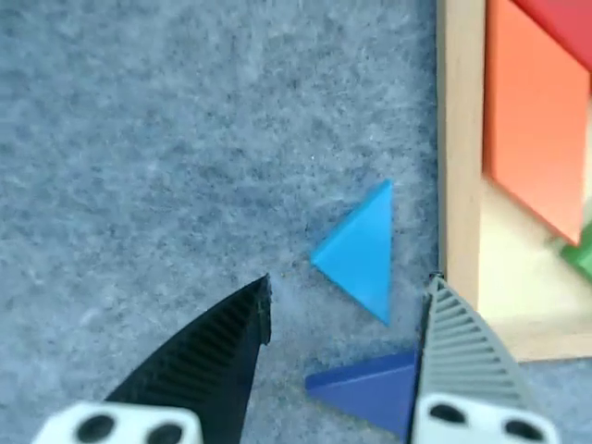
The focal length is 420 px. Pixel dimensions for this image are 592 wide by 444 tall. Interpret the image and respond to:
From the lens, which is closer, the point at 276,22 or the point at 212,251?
the point at 276,22

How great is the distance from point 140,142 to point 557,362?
152 mm

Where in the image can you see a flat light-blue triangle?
[363,251]

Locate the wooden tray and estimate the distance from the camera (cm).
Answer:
(458, 139), 11.2 cm

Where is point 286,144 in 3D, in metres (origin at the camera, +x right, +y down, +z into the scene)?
(-0.003, -0.022, 0.120)

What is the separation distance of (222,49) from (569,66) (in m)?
0.089

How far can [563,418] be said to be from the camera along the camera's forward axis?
0.149m

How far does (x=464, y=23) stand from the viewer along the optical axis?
103 millimetres

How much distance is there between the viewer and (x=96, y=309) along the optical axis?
140mm

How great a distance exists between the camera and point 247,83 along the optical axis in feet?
0.378

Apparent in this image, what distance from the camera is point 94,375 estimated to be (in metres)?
0.148

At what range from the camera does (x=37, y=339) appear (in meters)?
0.144

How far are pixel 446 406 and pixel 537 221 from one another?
73mm

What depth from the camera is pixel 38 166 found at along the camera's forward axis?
124 mm

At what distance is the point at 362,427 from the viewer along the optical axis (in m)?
0.152

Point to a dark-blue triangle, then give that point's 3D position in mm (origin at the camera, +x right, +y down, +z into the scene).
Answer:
(365,389), at (23, 55, 138)

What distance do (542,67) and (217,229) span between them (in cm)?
9.8

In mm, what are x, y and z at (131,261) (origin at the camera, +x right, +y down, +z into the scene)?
(-53, 13, 134)

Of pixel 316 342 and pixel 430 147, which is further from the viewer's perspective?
pixel 316 342
